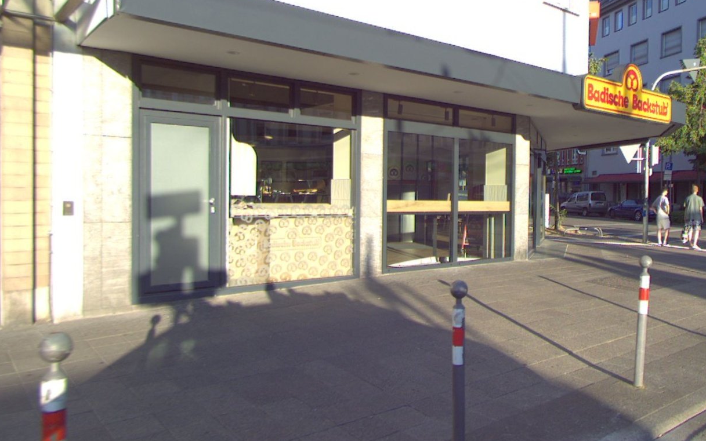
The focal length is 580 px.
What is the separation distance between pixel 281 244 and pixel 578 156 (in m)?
45.6

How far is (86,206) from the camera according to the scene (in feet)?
21.1

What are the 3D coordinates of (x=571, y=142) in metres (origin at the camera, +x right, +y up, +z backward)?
(6.44, 2.21, -16.28)

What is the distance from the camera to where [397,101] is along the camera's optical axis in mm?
9692

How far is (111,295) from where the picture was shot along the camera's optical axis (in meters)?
6.64

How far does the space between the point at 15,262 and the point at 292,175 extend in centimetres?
1518

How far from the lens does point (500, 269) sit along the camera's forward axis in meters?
9.28

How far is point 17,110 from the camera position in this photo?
6.11 metres

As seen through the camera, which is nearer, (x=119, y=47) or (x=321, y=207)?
(x=119, y=47)

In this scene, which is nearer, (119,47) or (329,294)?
(119,47)

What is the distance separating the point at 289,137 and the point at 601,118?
895 centimetres

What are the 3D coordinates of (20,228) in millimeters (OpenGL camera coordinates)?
(-3302, -68, -6197)

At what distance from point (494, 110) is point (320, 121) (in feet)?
12.3

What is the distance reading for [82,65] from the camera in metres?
6.38

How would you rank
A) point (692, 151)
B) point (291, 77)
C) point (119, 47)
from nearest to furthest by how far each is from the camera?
point (119, 47)
point (291, 77)
point (692, 151)

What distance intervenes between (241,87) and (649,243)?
497 inches

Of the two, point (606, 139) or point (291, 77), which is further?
point (606, 139)

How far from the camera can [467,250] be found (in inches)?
506

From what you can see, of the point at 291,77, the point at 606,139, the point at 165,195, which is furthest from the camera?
the point at 606,139

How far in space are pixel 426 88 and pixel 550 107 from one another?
2.82 m

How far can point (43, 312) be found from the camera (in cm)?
644

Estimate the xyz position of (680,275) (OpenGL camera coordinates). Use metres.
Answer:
(5.58, -0.91, -9.28)

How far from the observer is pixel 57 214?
634 cm
